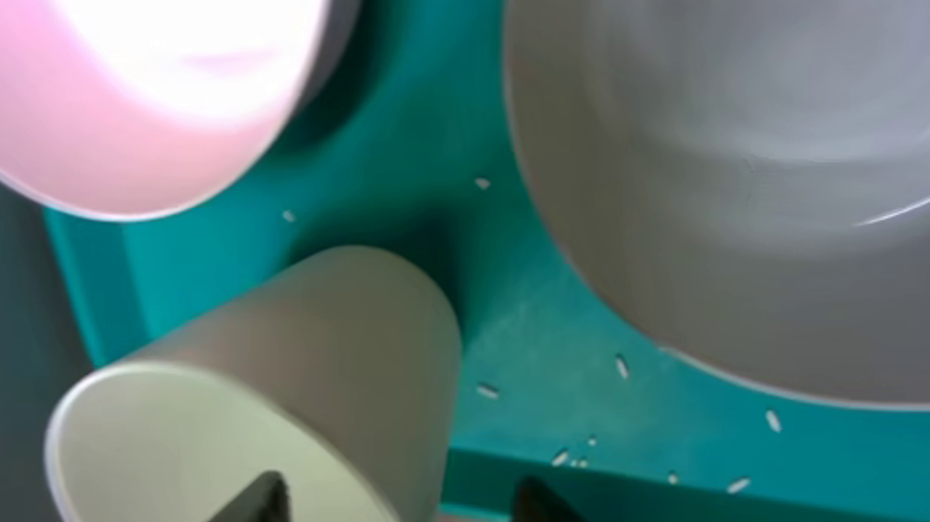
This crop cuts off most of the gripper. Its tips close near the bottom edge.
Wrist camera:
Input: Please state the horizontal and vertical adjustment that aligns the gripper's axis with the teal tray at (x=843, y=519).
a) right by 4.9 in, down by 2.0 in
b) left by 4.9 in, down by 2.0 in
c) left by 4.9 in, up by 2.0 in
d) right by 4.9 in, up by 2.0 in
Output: a)
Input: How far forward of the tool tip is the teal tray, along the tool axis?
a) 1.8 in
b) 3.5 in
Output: a)
